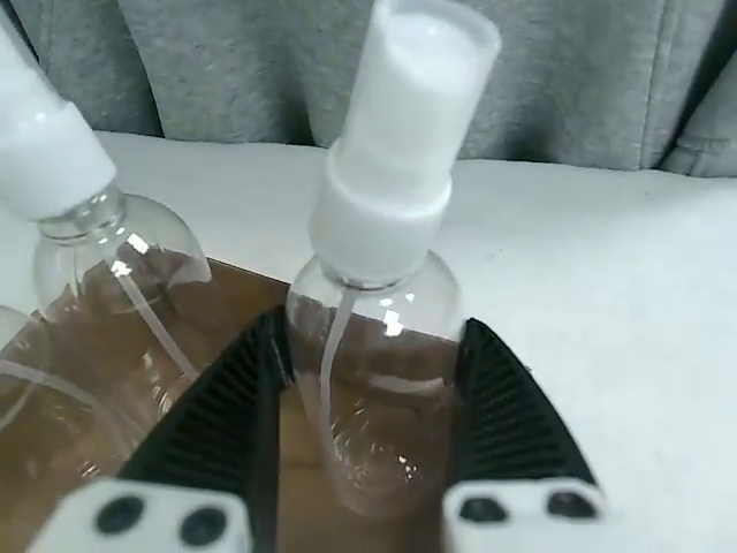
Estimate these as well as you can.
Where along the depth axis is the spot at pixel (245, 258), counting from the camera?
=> 26.6 cm
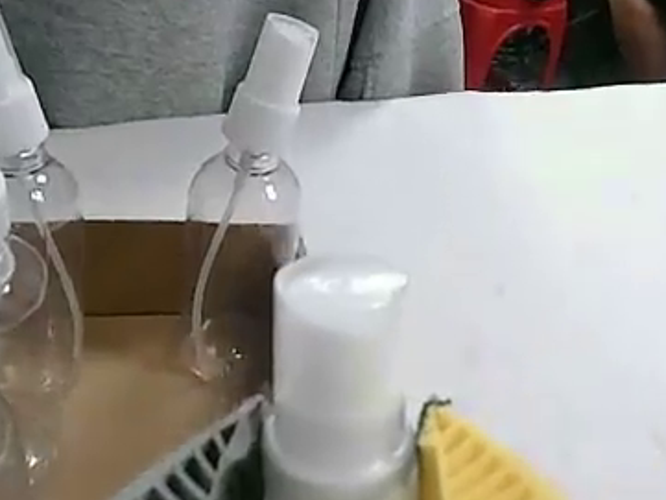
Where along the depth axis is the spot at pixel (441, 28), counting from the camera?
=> 53.5 cm
